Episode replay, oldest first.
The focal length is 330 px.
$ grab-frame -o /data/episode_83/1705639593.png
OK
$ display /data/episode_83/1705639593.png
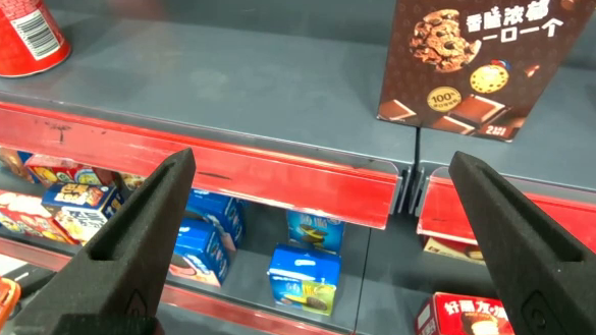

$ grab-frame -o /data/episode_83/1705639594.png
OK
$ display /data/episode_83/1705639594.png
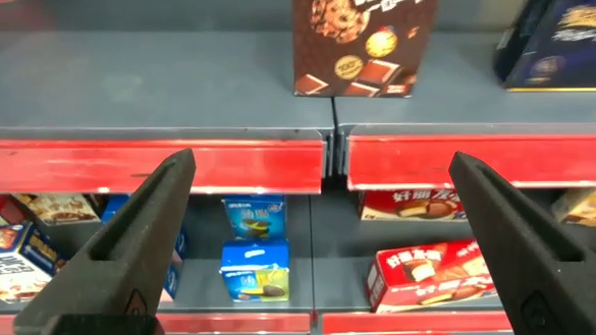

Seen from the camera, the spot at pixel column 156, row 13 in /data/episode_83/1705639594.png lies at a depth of 35.7 cm.
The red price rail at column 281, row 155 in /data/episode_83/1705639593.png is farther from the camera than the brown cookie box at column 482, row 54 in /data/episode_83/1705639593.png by 4.8 cm.
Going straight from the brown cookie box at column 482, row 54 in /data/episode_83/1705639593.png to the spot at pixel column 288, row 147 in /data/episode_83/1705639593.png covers 12.8 cm.
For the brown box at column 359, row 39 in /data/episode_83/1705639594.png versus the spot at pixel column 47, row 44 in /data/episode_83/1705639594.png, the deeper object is the spot at pixel column 47, row 44 in /data/episode_83/1705639594.png.
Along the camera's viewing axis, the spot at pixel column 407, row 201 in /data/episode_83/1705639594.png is 63.0 cm out.
